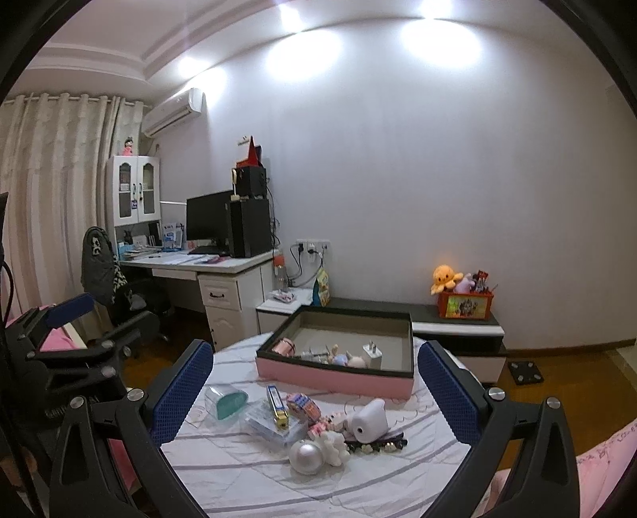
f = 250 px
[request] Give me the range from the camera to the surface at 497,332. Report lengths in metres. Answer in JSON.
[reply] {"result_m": 1.01}
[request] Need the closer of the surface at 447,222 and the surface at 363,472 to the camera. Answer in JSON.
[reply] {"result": "surface at 363,472"}
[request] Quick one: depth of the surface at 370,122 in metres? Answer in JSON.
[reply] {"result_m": 1.31}
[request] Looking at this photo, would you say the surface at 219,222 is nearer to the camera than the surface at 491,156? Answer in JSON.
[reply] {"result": false}
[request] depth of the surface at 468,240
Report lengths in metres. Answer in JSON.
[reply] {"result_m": 1.28}
